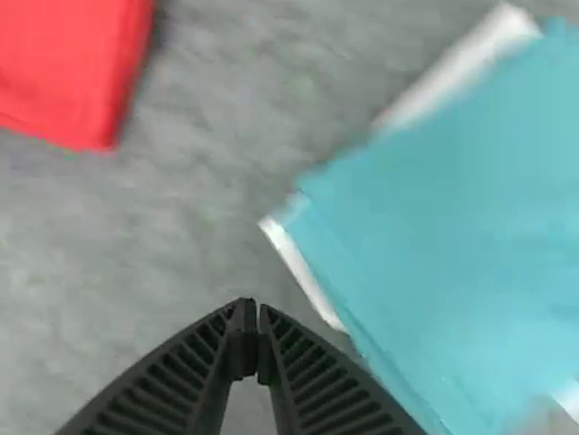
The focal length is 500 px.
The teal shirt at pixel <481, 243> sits 23.0 centimeters from the camera.
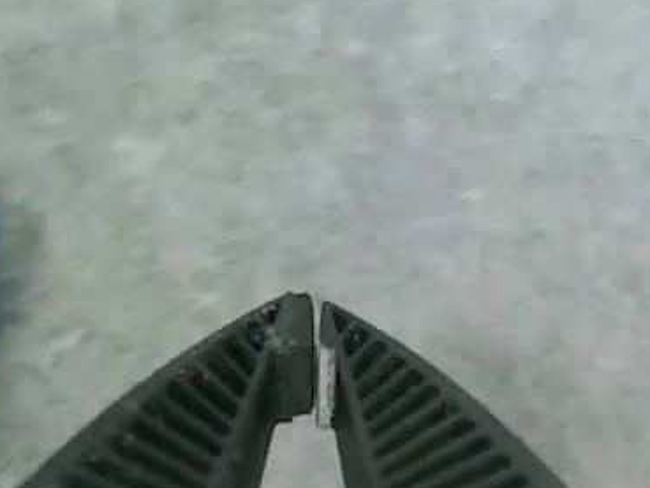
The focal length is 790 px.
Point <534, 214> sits 27.7 centimeters from the camera.
